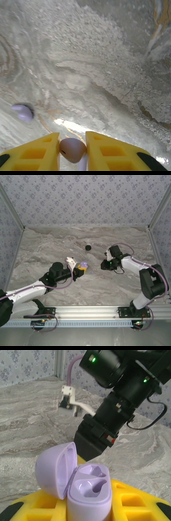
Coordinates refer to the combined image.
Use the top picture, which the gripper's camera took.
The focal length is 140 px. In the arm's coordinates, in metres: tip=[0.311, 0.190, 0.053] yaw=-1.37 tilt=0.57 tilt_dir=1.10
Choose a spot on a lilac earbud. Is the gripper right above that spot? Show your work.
Lilac earbud: at (23, 112)
Going straight down, the gripper lands at: (72, 138)
Gap right in the picture ≈ -0.076 m
Gap up in the picture ≈ 0.002 m
Picture right, in the arm's axes = (cos(yaw), sin(yaw)) = (cos(-1.37), sin(-1.37)) = (0.199, -0.980)
Picture up, in the arm's axes = (-sin(yaw), cos(yaw)) = (0.980, 0.199)
Move = gap right × picture right + gap up × picture up = -0.076 × (0.199, -0.980) + 0.002 × (0.980, 0.199) = (-0.013, 0.075) m
Goal = tip + move = (0.311, 0.190) + (-0.013, 0.075) = (0.298, 0.265) m
Distance to move = √((-0.013)² + 0.075²) = 0.076 m
Lined up (within 0.02 m)? 0.076 ≥ 0.02, so no
